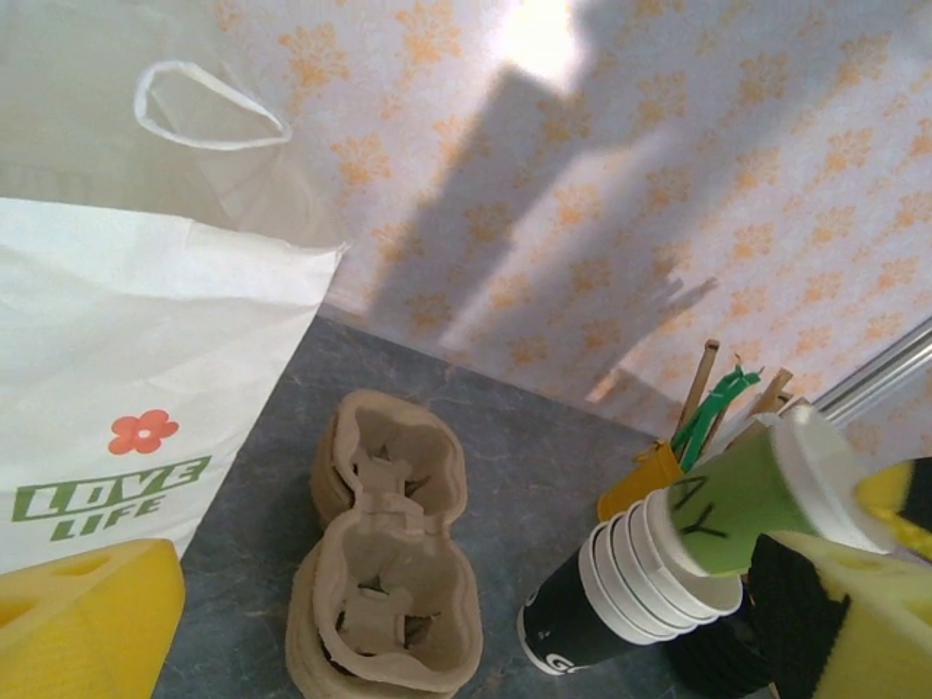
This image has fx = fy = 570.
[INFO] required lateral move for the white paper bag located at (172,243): left
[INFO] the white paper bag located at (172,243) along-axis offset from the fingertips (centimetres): 9.6
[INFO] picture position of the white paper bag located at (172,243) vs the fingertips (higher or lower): higher
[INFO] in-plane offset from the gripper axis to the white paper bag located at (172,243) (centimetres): left: 8.8 / up: 2.7
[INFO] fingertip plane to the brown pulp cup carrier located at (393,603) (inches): 7.6
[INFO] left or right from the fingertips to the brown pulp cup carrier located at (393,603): left
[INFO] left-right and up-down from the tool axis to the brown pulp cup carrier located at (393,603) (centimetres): left: 4.6 / down: 23.7
